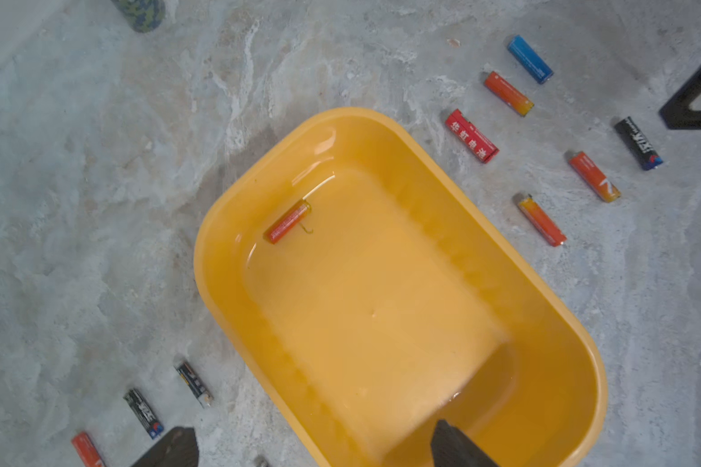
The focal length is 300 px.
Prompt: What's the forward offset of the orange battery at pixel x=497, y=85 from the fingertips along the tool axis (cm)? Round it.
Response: 22 centimeters.

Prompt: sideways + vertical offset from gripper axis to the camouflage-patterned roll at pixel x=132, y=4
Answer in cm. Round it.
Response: Left 16 centimeters, then up 16 centimeters.

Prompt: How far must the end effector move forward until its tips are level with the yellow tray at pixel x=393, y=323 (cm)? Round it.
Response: 13 centimeters.

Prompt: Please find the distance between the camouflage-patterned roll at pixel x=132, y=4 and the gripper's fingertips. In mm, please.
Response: 341 millimeters.

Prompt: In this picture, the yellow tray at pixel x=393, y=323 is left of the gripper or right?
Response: Right.

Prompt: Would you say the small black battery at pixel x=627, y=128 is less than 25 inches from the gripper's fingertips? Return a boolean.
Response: True

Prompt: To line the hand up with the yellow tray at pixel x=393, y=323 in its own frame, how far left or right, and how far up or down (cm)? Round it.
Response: Right 6 centimeters, then down 6 centimeters.

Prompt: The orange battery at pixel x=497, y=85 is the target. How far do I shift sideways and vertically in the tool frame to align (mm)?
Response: Right 146 millimeters, then up 98 millimeters.

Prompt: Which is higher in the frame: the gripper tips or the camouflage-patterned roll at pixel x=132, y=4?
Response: The camouflage-patterned roll at pixel x=132, y=4.

